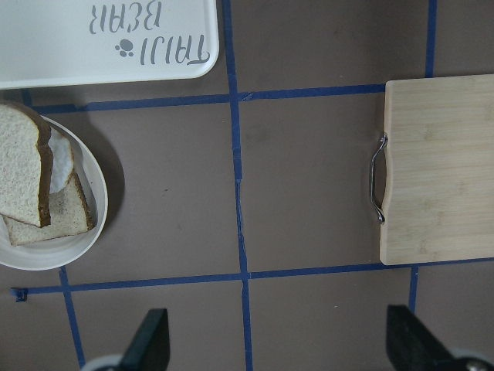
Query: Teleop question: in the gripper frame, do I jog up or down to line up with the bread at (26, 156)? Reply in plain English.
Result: For pointing at the bread at (26, 156), the required vertical shift in the gripper's own frame is up.
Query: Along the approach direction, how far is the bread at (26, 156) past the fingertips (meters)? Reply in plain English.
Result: Moving straight along its axis, the tool tip reaches the level of the bread at (26, 156) after 0.238 m.
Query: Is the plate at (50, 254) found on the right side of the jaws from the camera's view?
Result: No.
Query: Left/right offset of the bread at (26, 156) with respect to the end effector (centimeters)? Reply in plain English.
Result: The arm's lateral step to align the jaws with the bread at (26, 156) is 25.5 cm to the left.
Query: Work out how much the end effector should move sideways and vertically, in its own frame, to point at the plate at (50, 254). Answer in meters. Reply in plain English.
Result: The alignment correction needed for the plate at (50, 254) in the tool frame is 0.267 m to the left and 0.064 m down.
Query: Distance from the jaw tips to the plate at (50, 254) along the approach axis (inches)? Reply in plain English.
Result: The remaining forward travel before the fingers are even with the plate at (50, 254) is 11.6 in.
